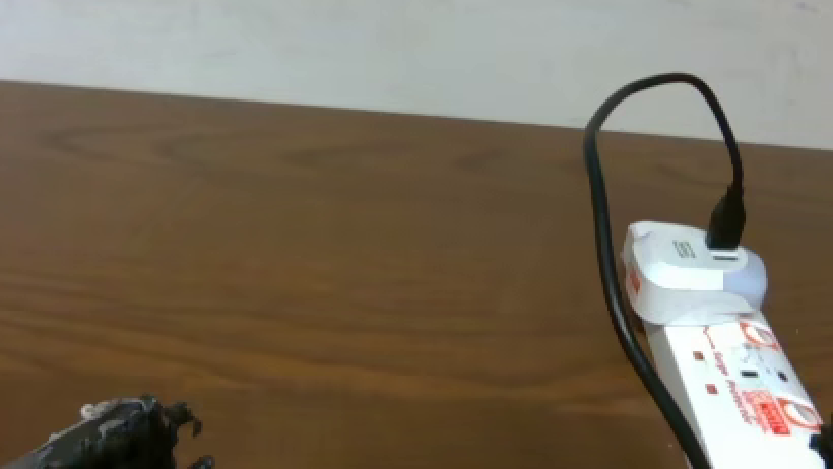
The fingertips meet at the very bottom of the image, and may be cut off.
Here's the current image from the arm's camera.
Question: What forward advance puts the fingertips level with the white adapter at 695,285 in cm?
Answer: 22.4 cm

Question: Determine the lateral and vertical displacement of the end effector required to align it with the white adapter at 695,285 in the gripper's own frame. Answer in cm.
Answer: 10.5 cm to the right, 10.2 cm down

